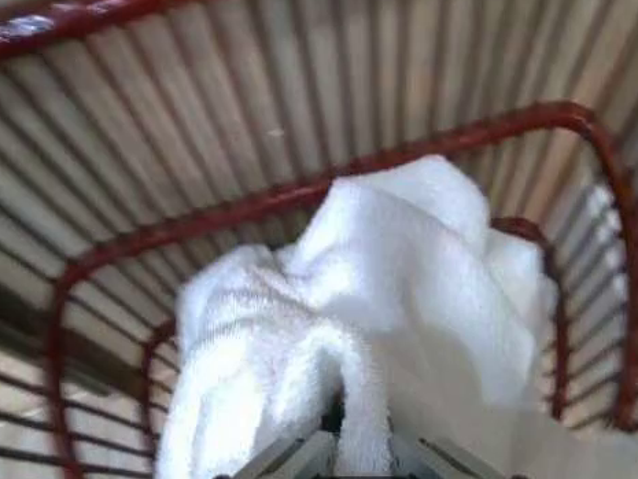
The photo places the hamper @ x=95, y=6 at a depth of 18.1 cm.
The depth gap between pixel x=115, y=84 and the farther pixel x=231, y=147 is 4.7 cm.
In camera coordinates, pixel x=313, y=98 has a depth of 25.7 cm.
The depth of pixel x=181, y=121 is 24.4 cm.
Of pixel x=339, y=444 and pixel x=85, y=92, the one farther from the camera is pixel x=85, y=92.
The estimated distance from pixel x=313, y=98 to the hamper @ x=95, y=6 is 11.4 cm.
